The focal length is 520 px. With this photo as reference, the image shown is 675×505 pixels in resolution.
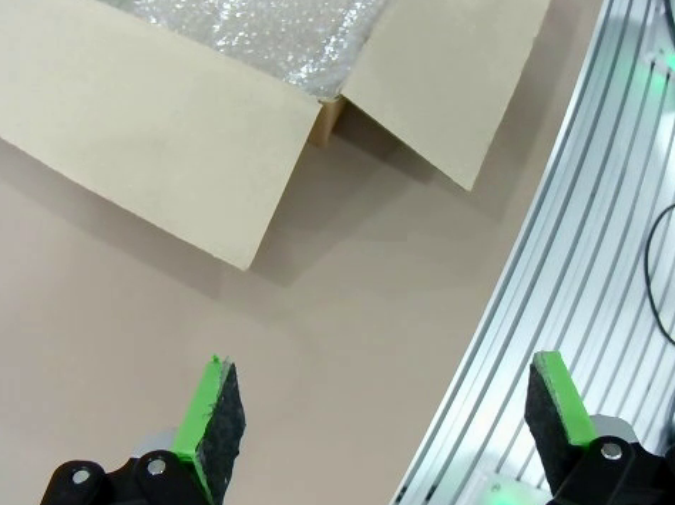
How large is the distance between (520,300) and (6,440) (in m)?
0.544

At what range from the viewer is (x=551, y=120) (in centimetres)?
42.1

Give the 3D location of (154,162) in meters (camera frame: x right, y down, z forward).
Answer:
(-0.126, -0.060, 0.335)

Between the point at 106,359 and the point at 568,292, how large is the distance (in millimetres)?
496

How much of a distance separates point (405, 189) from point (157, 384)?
24.7cm

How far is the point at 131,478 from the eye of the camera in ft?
0.317

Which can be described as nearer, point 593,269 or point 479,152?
point 479,152

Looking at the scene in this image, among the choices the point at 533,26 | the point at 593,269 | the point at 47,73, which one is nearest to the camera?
the point at 47,73

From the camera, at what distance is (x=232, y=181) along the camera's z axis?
331 mm

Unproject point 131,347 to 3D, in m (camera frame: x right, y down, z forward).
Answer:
(-0.160, 0.075, 0.375)

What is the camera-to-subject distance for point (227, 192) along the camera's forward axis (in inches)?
13.19

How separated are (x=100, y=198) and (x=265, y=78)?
0.590ft

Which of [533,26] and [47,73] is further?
[533,26]

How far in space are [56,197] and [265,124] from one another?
0.203m

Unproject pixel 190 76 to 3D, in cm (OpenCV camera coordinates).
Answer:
(-9.5, -11.2, 30.9)

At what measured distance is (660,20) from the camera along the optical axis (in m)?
0.615

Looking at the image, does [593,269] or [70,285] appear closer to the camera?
[70,285]

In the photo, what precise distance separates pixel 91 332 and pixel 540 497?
49.8 centimetres

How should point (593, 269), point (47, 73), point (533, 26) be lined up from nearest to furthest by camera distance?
point (47, 73), point (533, 26), point (593, 269)

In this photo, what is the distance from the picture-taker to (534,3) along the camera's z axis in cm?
36.5

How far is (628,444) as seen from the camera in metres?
0.093

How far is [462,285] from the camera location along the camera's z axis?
1.314 feet

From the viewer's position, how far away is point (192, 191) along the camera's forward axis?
33.9 cm
